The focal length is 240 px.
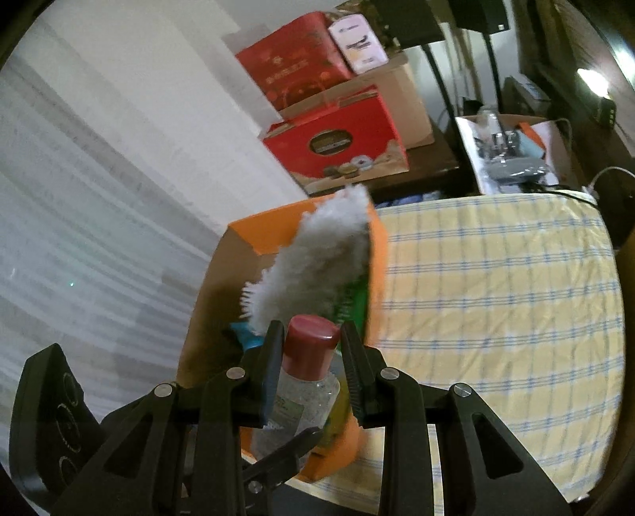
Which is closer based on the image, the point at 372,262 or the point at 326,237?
the point at 372,262

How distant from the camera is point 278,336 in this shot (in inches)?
4.15

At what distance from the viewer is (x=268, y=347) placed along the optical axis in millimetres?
95

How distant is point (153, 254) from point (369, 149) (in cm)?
54.7

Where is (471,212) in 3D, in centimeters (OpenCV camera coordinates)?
(21.0, -6.6, 26.6)

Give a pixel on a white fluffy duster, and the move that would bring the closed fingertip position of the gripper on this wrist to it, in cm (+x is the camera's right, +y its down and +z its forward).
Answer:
(318, 258), offset (0.5, -4.0, 11.7)

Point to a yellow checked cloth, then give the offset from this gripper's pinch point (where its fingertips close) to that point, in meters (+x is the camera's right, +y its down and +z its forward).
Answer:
(496, 298), offset (0.201, 0.003, 0.078)

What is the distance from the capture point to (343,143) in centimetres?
54.6

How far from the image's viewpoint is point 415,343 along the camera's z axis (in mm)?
237

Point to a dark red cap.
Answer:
(312,347)

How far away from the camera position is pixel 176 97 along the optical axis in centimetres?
31.1

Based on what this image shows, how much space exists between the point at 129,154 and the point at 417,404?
0.421 meters

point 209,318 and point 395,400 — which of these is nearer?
point 395,400

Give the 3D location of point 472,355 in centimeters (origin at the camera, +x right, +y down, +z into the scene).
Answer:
(16.5, 9.6, 19.6)

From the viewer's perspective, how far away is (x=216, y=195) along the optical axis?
40.3 centimetres

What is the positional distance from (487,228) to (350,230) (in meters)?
0.182

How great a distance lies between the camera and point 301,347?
0.359 ft

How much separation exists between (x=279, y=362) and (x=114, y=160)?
0.391 metres

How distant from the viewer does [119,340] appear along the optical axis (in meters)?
0.366

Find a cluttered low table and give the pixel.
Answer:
(512, 151)

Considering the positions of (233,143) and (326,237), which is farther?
(233,143)

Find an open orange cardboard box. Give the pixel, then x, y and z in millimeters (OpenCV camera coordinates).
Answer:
(274,232), at (-58, -46, 371)
